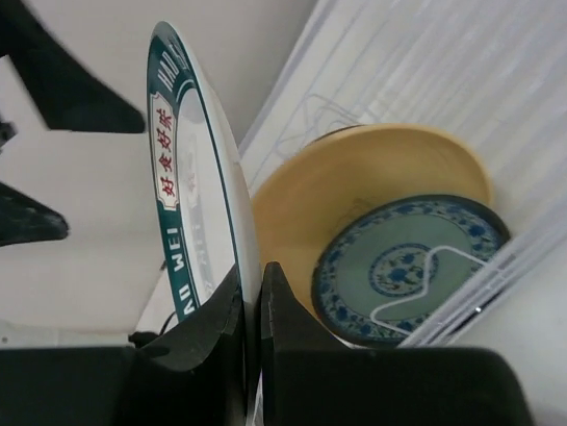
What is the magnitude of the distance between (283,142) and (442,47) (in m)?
0.267

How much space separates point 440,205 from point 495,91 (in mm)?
172

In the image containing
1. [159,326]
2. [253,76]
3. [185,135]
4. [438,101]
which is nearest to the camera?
[185,135]

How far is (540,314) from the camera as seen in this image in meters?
0.301

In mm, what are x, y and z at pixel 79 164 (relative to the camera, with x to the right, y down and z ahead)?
(-350, -84, 695)

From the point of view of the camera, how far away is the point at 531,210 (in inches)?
12.73

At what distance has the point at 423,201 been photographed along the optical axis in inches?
10.34

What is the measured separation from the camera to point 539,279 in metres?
0.307

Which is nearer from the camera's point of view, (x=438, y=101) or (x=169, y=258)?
(x=169, y=258)

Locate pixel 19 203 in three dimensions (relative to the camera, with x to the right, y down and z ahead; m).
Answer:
(-0.117, -0.004, 0.177)

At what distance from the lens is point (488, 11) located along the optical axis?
394 millimetres

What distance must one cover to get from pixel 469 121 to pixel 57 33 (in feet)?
1.853

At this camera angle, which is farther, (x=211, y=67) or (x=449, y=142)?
(x=211, y=67)

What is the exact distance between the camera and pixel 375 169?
0.849 ft

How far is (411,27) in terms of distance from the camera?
0.470 metres

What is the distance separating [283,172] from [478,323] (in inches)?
8.33

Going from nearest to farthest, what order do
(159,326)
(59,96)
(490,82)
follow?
1. (59,96)
2. (490,82)
3. (159,326)

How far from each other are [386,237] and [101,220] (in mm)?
641

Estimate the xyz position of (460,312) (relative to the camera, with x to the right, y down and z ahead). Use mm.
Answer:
(146, 82, 340)

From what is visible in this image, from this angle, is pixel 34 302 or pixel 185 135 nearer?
pixel 185 135

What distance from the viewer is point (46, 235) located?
0.613ft

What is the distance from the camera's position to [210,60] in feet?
2.313

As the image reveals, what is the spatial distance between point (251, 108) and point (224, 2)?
0.191 metres
